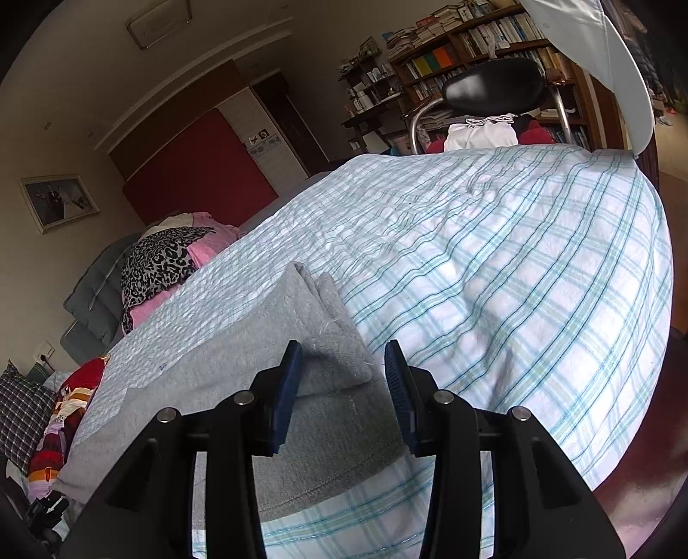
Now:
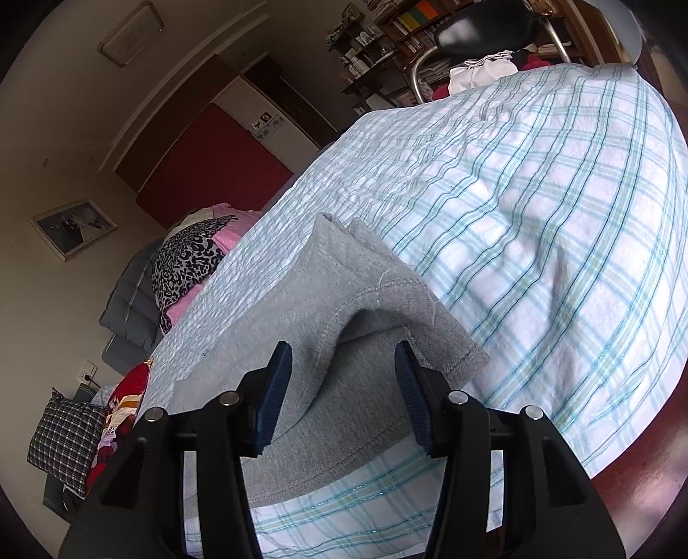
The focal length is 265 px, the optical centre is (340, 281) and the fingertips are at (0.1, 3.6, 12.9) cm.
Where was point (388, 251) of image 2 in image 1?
[348, 320]
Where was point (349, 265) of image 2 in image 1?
[310, 327]
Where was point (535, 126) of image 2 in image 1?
[518, 212]
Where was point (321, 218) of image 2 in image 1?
[292, 269]
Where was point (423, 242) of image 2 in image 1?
[383, 316]
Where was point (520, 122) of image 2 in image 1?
[504, 205]
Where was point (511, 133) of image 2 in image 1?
[492, 216]
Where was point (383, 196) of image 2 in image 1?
[356, 254]
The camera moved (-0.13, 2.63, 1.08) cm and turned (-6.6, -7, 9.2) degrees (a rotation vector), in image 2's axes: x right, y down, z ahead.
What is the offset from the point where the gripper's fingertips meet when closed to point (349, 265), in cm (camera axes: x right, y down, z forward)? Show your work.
Match in image 1: (310, 327)
Lens distortion: small
Without the rotation = (310, 327) rotated by (6.6, 7, -9.2) degrees = (348, 298)
Parallax in y = 298 − 265 = 33 px
Pixels from centre = 298 − 281 = 17 px
Depth = (focal length × move down − pixels from centre × move ahead) / parallax = (265 × 2.63 − 17 × 1.08) / 33 = (696.95 − 18.36) / 33 = 678.59 / 33 = 20.6 cm
Right of the camera = (x − centre x) × depth / focal length = (349 − 340) × 20.6 / 265 = 0.7 cm
Down from the camera = (y − centre y) × depth / focal length = (265 − 281) × 20.6 / 265 = -1.2 cm
From the fingertips = (right, down, depth) − fingertips = (0.7, -1.2, 20.6) − (0.1, 3.6, 12.9) = (0.6, -4.8, 7.7) cm
Is that point where the fingertips would close? no
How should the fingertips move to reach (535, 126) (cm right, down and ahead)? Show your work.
Match in image 1: (518, 212)
Lens distortion: too large to triangulate
Depth ≈ 15.4 cm
Right of the camera ≈ 17.1 cm
Down from the camera ≈ -13.6 cm
From the fingertips = (right, down, depth) − fingertips = (17.1, -13.6, 15.4) − (0.1, 3.6, 12.9) = (17.0, -17.2, 2.5) cm
Is that point where the fingertips would close? no
